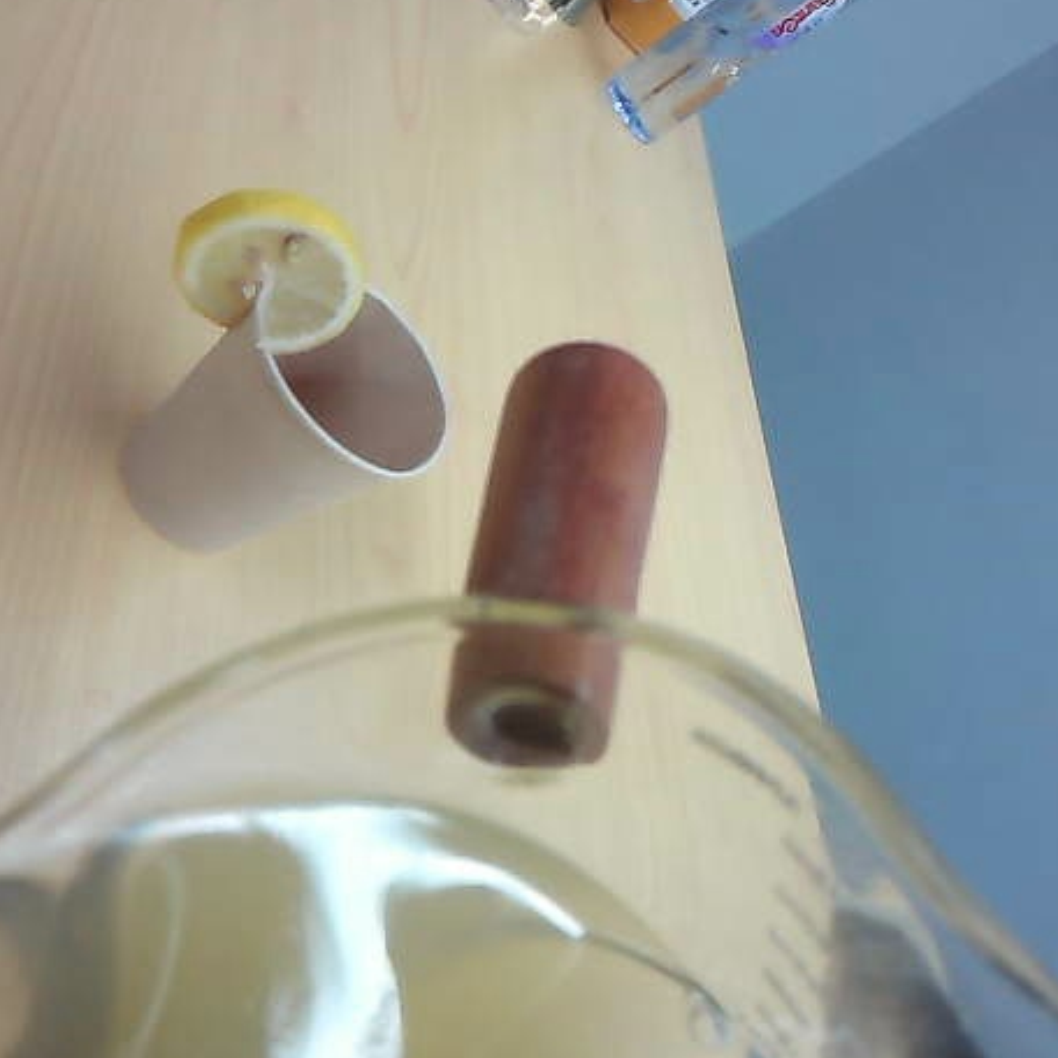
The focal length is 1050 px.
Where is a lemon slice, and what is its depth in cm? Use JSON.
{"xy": [265, 256], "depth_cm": 31.5}
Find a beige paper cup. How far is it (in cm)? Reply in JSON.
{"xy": [265, 439], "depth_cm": 32.0}
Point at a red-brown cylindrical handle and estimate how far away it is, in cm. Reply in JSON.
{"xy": [562, 486], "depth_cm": 9.8}
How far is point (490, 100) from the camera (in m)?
0.703
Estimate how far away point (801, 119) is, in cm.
237.4
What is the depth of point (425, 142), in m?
0.616
